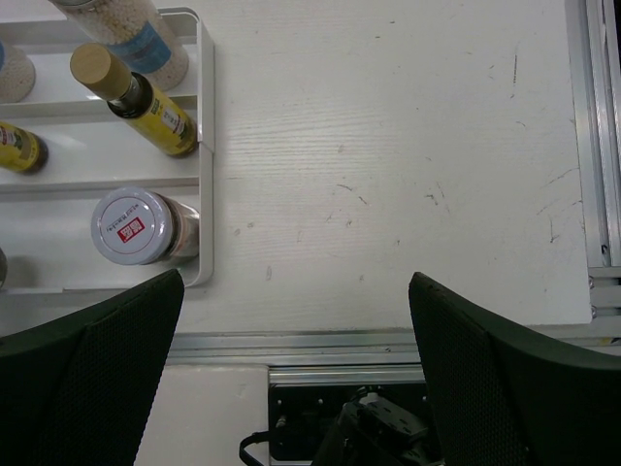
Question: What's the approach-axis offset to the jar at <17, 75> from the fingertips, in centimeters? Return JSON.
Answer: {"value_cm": 28.6}

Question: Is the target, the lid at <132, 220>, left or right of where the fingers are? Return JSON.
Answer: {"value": "left"}

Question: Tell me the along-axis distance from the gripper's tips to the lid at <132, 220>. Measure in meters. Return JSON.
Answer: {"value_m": 0.111}

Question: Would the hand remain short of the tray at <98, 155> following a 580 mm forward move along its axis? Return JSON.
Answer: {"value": false}

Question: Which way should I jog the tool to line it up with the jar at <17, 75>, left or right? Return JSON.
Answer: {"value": "left"}

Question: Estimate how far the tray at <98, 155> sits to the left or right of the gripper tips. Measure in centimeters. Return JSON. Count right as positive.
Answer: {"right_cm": -21.6}

